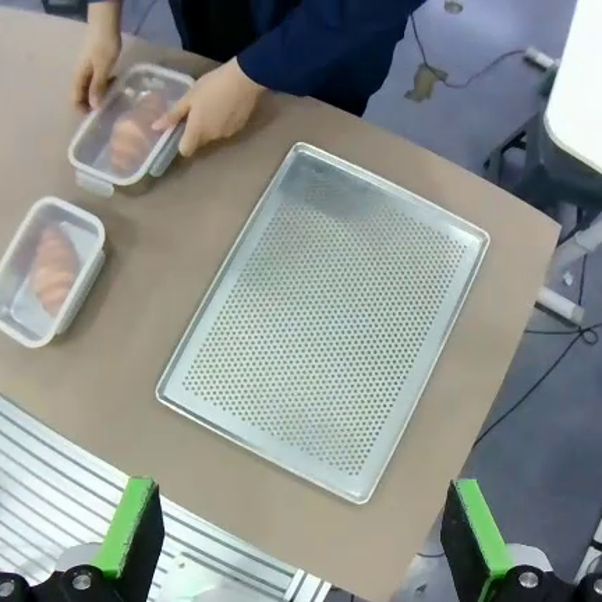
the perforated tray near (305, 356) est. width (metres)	0.31
